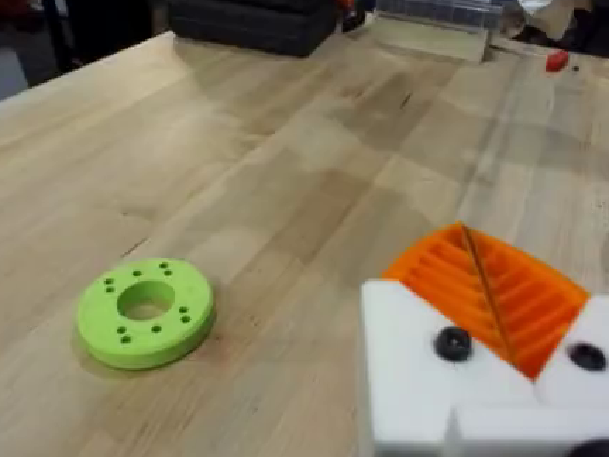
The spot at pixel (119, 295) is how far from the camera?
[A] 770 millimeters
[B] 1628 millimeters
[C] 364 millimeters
C
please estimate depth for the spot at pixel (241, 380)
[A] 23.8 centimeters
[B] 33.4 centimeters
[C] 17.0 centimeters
B
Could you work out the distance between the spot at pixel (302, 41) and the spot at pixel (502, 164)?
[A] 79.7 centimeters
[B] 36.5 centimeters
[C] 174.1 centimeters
B
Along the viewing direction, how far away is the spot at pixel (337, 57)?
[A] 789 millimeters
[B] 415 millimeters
A
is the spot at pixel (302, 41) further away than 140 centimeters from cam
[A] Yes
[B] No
B
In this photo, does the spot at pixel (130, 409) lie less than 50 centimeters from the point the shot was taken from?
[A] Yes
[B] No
A
